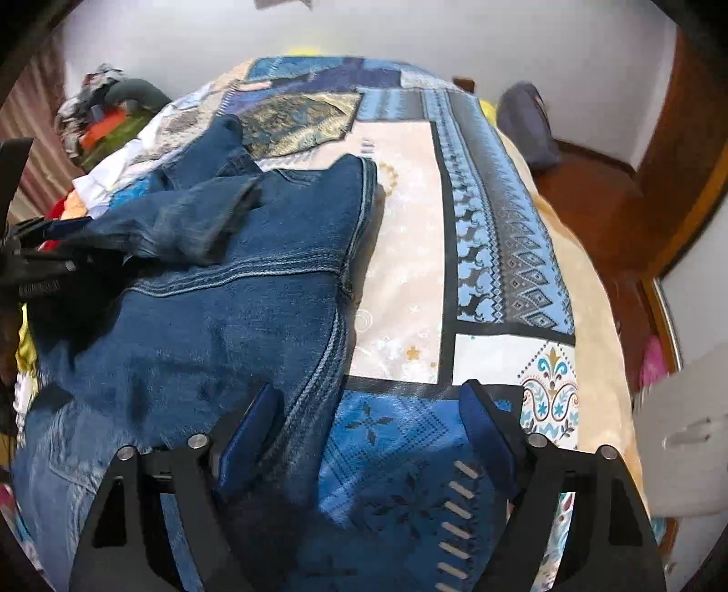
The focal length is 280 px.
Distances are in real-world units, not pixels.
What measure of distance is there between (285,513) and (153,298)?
160 millimetres

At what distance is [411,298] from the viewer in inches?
5.83

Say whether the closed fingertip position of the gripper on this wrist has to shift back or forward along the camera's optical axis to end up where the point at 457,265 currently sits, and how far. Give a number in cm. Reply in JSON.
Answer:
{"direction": "forward", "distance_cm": 2.4}

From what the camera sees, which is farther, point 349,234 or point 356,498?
point 349,234

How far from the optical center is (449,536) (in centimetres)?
8.9

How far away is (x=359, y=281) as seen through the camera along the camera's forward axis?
16.0 centimetres

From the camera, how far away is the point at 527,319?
13.4 centimetres

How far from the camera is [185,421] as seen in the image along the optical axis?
108mm

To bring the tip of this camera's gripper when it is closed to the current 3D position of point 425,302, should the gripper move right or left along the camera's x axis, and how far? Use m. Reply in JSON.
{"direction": "right", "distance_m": 0.030}

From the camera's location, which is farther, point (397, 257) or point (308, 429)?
point (397, 257)

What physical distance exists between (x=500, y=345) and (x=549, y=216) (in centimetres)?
16.5

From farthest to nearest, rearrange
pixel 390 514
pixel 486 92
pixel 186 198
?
pixel 486 92 → pixel 186 198 → pixel 390 514

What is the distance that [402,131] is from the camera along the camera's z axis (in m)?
0.262

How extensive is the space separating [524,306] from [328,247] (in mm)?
113

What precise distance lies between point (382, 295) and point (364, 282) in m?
0.014

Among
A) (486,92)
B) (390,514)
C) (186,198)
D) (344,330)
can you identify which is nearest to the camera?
(390,514)

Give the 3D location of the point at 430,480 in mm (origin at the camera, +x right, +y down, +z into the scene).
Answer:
(28, 76, 104)

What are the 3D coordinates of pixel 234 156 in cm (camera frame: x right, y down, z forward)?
(-13.6, -15.4, 23.3)

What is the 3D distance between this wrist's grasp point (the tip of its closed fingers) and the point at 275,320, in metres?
0.055

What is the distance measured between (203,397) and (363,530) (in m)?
0.099

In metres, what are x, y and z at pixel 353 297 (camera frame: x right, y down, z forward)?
(-0.007, -0.005, 0.153)

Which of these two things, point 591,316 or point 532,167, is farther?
point 532,167

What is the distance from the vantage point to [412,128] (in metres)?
0.265

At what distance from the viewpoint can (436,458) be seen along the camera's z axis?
108mm

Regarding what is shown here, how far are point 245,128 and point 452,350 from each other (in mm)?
361

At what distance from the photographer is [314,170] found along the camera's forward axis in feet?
0.703

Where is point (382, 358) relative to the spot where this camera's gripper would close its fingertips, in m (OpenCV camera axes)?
(0.006, -0.011, 0.006)
